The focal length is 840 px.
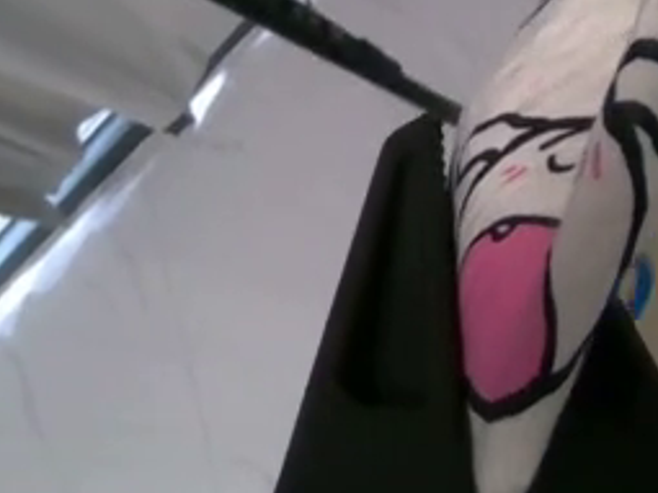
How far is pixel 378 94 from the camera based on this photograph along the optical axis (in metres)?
1.496

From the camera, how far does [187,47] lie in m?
1.787

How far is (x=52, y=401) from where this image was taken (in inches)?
76.96

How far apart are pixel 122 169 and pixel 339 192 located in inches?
26.69

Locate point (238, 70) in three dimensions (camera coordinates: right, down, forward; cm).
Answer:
(-18.9, -37.6, 177.8)

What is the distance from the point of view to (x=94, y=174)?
77.69 inches

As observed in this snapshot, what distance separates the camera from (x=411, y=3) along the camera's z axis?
1.496 metres

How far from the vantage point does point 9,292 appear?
217.0cm

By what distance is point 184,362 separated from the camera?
1.691 meters

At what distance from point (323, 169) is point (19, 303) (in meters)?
0.996

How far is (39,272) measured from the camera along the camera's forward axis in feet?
6.902

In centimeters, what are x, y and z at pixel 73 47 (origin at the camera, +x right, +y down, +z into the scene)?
(-49.8, -39.1, 164.3)

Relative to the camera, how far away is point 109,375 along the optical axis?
183.8 cm

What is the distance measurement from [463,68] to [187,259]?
71.3 cm

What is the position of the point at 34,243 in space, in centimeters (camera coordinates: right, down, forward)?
(-71.7, -1.0, 210.9)

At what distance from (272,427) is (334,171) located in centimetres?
46.1
